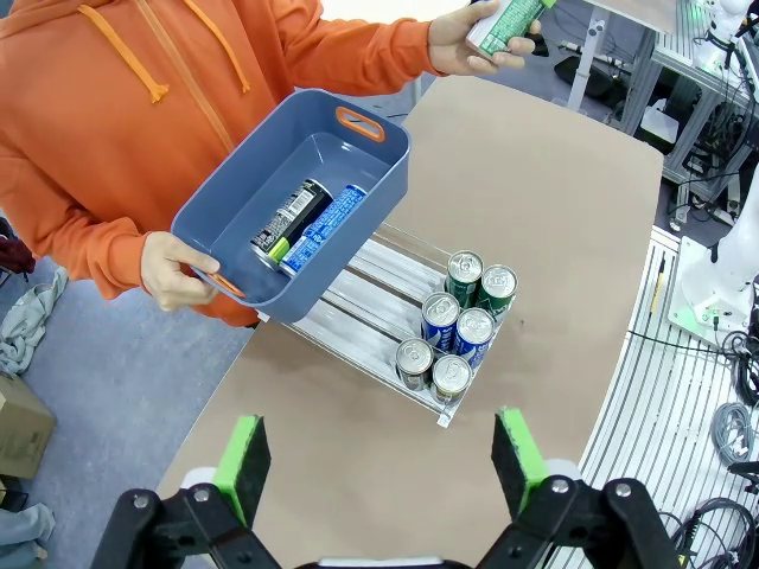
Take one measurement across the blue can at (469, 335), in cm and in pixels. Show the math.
Actual size ≈ 4.7 cm
Endpoints: (457, 331), (489, 343)
Size in pixels = √((489 − 457)² + (343 − 331)²) = 34 px
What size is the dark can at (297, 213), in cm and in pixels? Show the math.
Actual size ≈ 11.6 cm
Endpoints: (260, 257), (322, 185)
Size in pixels = √((322 − 260)² + (257 − 185)²) = 95 px
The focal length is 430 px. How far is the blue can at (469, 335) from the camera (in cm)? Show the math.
Depth = focal length × actual size / size in pixels = 430 × 4.7 / 34 = 59.4 cm
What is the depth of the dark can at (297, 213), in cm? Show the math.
Depth = focal length × actual size / size in pixels = 430 × 11.6 / 95 = 52.5 cm
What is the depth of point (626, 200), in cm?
78.9
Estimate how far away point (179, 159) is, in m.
0.529
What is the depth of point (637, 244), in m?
0.744
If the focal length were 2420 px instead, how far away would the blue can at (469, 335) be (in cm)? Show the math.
Depth = focal length × actual size / size in pixels = 2420 × 4.7 / 34 = 334.5 cm
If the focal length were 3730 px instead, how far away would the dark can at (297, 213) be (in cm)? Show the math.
Depth = focal length × actual size / size in pixels = 3730 × 11.6 / 95 = 455.5 cm
